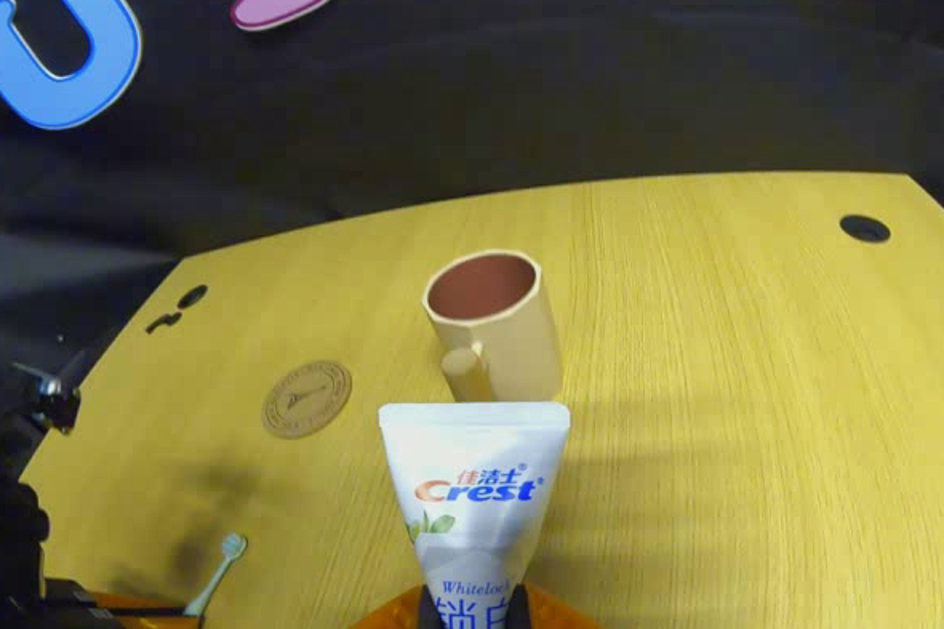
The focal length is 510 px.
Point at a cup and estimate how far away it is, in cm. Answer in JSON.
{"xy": [484, 296], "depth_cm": 36.7}
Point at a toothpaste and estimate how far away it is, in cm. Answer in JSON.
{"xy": [469, 448], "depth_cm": 11.6}
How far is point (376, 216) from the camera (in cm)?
68.7
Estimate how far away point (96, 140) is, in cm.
50.2
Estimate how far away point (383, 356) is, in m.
0.457
